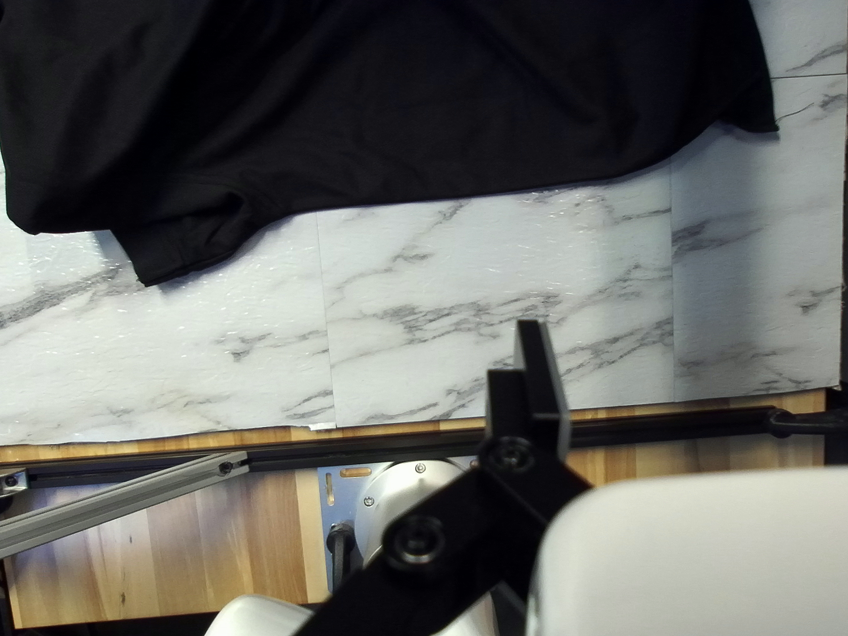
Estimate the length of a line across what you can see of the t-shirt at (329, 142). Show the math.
Physical size ≈ 54.5 cm
Edge pixels: (0, 142), (687, 142)
Apparent size = 687 - 0 = 687 px
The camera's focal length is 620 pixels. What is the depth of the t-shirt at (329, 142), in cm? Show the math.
Depth = focal length * physical size / apparent size = 620 * 54.5 / 687 = 49.2 cm
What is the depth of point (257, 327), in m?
0.542
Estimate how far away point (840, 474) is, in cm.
7.6
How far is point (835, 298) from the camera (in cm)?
56.3
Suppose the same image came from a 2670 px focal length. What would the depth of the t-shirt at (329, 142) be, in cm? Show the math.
Depth = focal length * physical size / apparent size = 2670 * 54.5 / 687 = 211.8 cm
